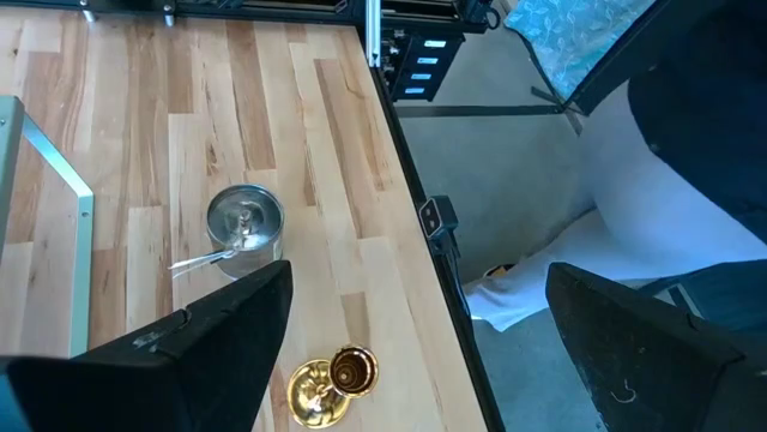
1. State whether the gold holder near <326, 401> appears to the right or left of the fingertips in the image.
left
2. Would the gripper's fingertips need to travel 200 millimeters or less in a straight line to reach the silver holder near <17, 124>? Write 1 for yes and 0 for no.
0
3. In the displayed image, does the gold holder near <326, 401> lie down or up relative to the silver holder near <17, 124>?
down
